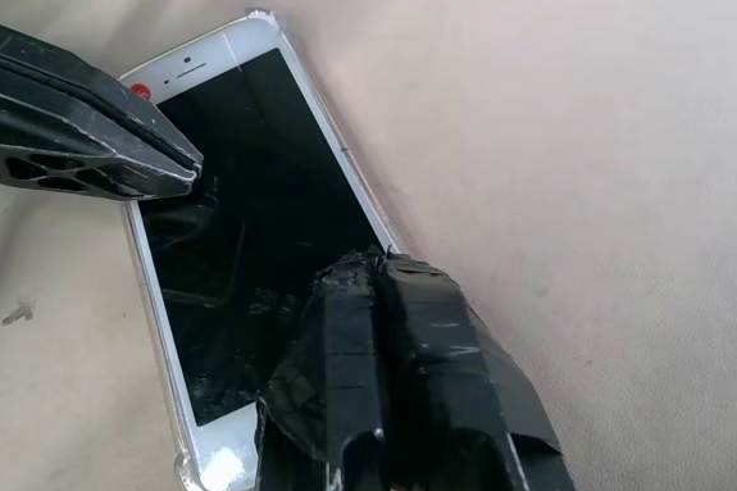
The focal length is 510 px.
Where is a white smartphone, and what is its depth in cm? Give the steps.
Pixel: (231, 254)
Edge pixels: (144, 284), (392, 234)
Size in pixels = sqrt((392 - 144)^2 + (284 - 234)^2) = 253 px
Actual size: about 5.7 cm
Distance from the camera = focal length * actual size / size in pixels = 510 * 5.7 / 253 = 11.5 cm
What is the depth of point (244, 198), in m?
0.118
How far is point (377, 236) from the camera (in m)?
0.109
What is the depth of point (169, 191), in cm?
11.4
